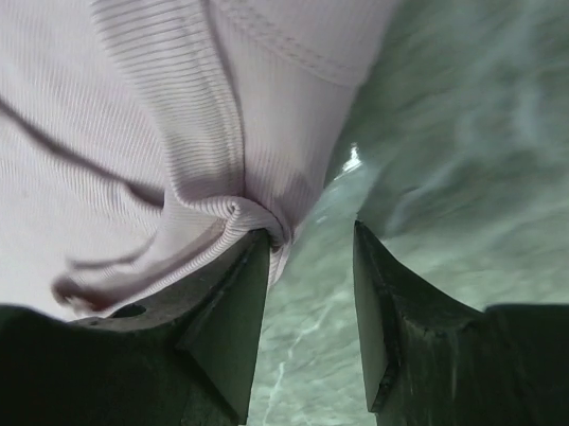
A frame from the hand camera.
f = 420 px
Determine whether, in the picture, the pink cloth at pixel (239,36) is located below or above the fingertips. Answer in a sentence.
The pink cloth at pixel (239,36) appears above the fingertips in the picture.
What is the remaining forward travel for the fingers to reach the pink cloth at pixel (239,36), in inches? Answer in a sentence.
To be level with the pink cloth at pixel (239,36), the gripper must still advance 1.0 in.
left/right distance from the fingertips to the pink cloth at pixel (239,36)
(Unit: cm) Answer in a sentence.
To be in line with the pink cloth at pixel (239,36), the fingertips should slide 1.9 cm to the left.
